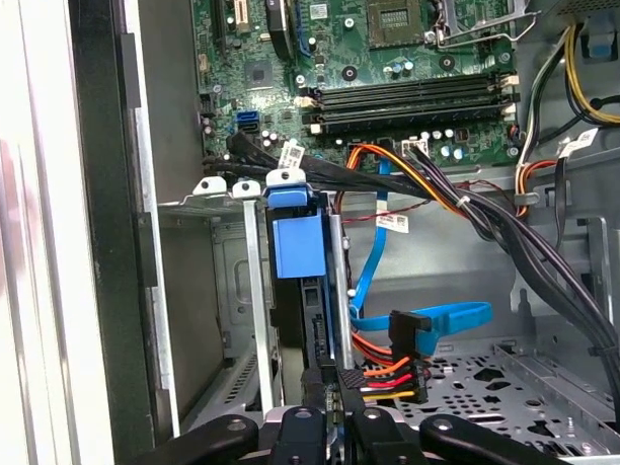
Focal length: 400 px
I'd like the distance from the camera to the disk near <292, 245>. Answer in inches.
7.0 inches
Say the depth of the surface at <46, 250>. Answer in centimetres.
35.1 centimetres
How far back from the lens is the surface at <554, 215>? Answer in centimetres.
24.5 centimetres
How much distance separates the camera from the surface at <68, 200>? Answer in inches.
13.7 inches
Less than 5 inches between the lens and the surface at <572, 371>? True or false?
false
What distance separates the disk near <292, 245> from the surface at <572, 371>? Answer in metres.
0.223 metres
